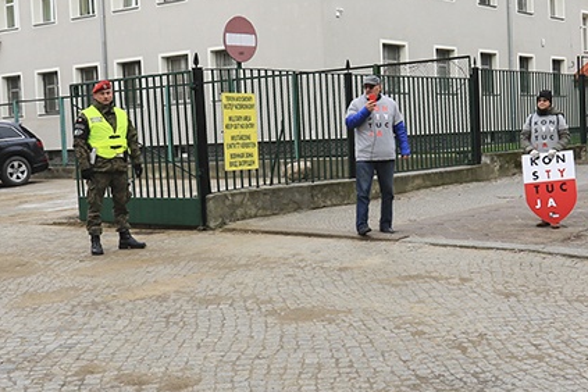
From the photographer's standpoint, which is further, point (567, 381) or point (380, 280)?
point (380, 280)

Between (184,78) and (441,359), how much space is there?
303 inches

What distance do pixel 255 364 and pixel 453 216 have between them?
23.4 feet

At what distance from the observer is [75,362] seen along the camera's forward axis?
585 centimetres

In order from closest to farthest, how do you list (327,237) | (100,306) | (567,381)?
(567,381) < (100,306) < (327,237)

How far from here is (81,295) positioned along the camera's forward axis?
809 centimetres

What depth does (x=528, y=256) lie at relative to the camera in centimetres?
879

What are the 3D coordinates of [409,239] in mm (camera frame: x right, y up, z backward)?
(1345, -511, -10160)

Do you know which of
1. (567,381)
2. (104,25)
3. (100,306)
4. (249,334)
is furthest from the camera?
(104,25)

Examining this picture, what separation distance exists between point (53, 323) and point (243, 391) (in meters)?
2.56

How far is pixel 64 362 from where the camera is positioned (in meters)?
5.87

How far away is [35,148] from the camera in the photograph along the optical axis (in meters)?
23.3

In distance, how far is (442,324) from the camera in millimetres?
6195

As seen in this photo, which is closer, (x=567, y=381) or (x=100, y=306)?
(x=567, y=381)

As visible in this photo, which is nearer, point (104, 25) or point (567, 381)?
point (567, 381)

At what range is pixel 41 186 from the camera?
22.2 metres

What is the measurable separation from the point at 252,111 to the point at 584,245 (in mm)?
5258

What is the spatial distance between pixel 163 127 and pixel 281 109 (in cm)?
195

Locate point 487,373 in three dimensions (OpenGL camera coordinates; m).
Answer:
(1.11, -1.02, -5.00)

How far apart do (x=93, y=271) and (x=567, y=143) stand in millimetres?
5964

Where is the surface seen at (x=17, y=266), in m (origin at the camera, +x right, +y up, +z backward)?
(-2.94, -0.74, -10.01)

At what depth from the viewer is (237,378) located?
17.2ft

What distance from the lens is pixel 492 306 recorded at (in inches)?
263
